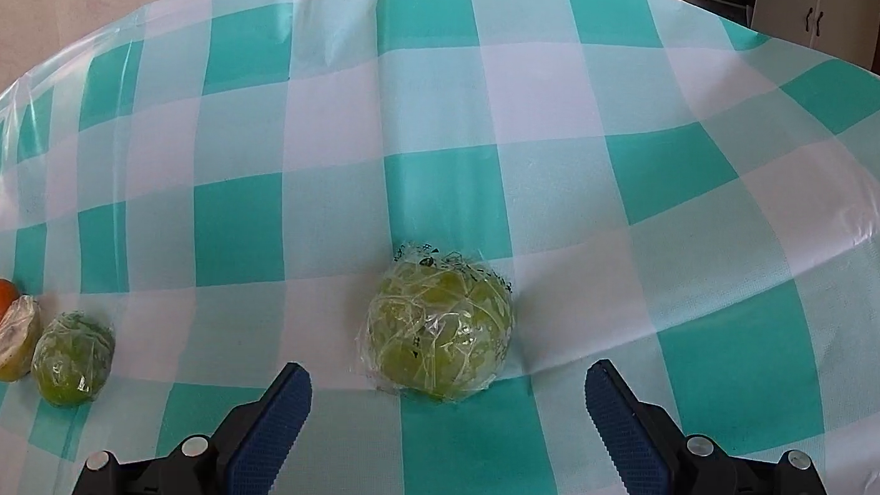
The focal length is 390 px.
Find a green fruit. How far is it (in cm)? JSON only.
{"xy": [438, 329], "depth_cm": 13.9}
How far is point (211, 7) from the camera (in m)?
0.169
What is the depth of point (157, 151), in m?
0.174
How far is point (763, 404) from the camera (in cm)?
9.5
